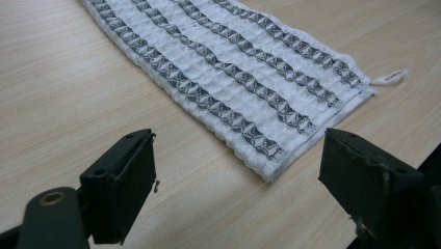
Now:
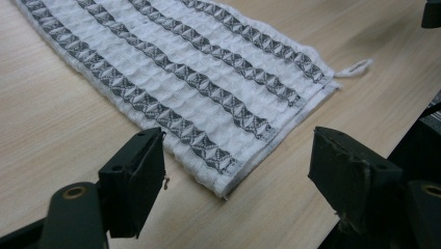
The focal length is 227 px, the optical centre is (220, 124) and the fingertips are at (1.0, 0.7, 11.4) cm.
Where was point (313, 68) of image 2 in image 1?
[350, 75]
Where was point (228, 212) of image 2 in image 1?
[273, 196]
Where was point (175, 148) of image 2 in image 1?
[227, 135]
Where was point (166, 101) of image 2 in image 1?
[216, 94]
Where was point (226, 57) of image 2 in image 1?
[269, 60]
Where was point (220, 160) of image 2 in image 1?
[267, 149]
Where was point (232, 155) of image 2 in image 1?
[278, 144]
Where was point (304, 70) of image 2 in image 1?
[341, 75]
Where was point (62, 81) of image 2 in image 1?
[123, 72]
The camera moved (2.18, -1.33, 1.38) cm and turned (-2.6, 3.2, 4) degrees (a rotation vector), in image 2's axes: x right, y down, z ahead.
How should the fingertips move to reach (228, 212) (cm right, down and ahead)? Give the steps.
Same point in image 1: (273, 196)
Lens distortion: small
Without the rotation = (273, 196) rotated by (2.6, -3.2, -4) degrees = (264, 181)
Parallax in x = 264 - 228 = 36 px
Pixels from centre = 264 - 220 = 44 px
Depth = (focal length * move right - pixels from centre * move ahead) / parallax = (227 * 2.18 - 44 * 1.38) / 36 = (494.86 - 60.72) / 36 = 434.14 / 36 = 12.1 cm
Right of the camera = (x - centre x) * depth / focal length = (228 - 220) * 12.1 / 227 = 0.4 cm
Down from the camera = (y - centre y) * depth / focal length = (212 - 124) * 12.1 / 227 = 4.7 cm
Offset = (right, down, depth) - fingertips = (0.4, 4.7, 12.1) - (1.0, 0.7, 11.4) = (-0.6, 4.0, 0.7) cm
Would closing now pinch that exact spot? no
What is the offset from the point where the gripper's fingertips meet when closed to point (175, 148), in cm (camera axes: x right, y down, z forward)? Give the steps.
Same point in image 1: (227, 135)
Lens distortion: small
Without the rotation = (227, 135) rotated by (2.6, -3.2, -4) degrees = (215, 125)
Parallax in x = 215 - 175 = 40 px
Pixels from centre = 215 - 220 = -5 px
Depth = (focal length * move right - pixels from centre * move ahead) / parallax = (227 * 2.18 - (-5) * 1.38) / 40 = (494.86 - (-6.9)) / 40 = 501.76 / 40 = 12.5 cm
Right of the camera = (x - centre x) * depth / focal length = (175 - 220) * 12.5 / 227 = -2.5 cm
Down from the camera = (y - centre y) * depth / focal length = (148 - 124) * 12.5 / 227 = 1.3 cm
Offset = (right, down, depth) - fingertips = (-2.5, 1.3, 12.5) - (1.0, 0.7, 11.4) = (-3.5, 0.6, 1.1) cm
Would closing now pinch that exact spot? maybe
